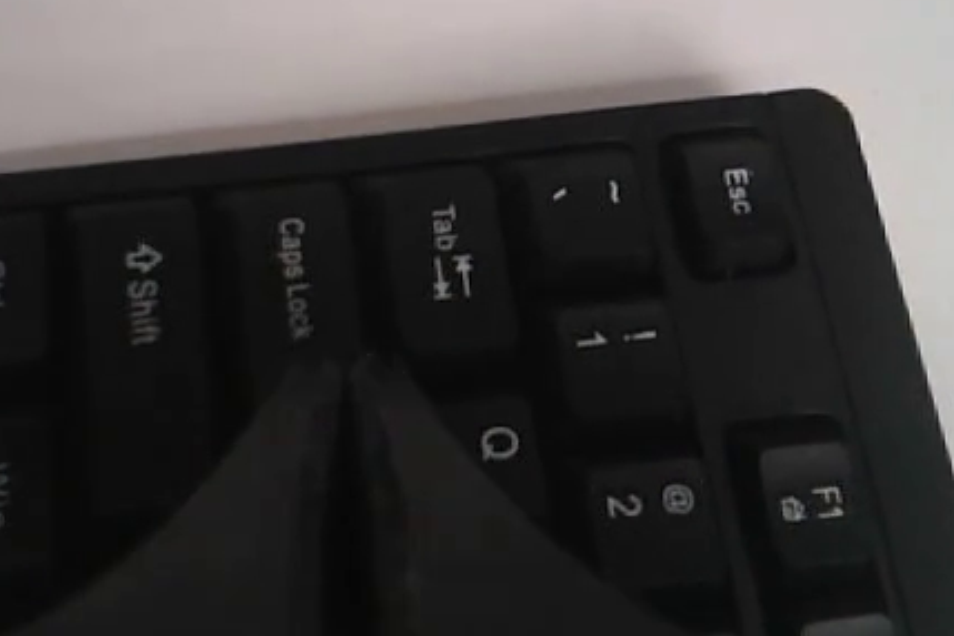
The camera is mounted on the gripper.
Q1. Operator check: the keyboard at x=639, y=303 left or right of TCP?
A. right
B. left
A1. A

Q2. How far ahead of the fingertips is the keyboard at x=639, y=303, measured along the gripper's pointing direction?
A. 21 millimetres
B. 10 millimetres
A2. A

